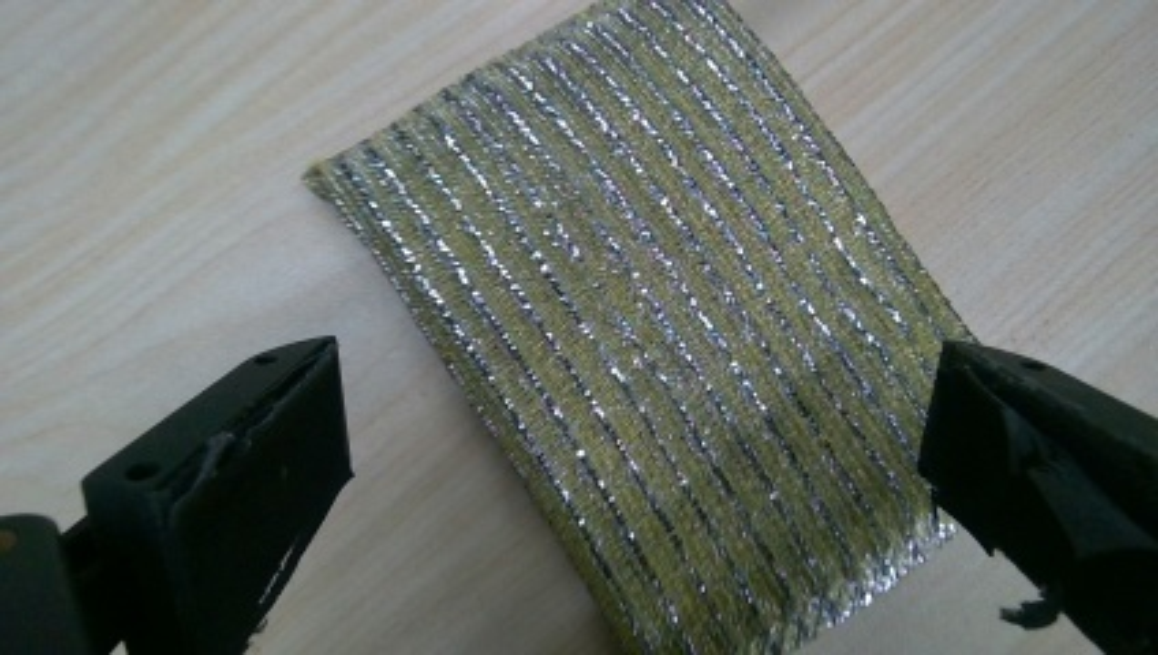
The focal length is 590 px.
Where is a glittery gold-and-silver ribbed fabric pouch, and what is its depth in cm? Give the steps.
Location: (686, 317)
Edge pixels: (502, 58), (871, 597)
Span in pixels = √((871 − 502)² + (597 − 58)²) = 653 px
Physical span ≈ 13.3 cm
Distance from the camera = focal length × physical span ÷ span in pixels = 590 × 13.3 ÷ 653 = 12.0 cm
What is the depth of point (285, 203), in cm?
12.4
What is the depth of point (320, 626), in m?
0.112
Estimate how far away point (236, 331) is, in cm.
11.9
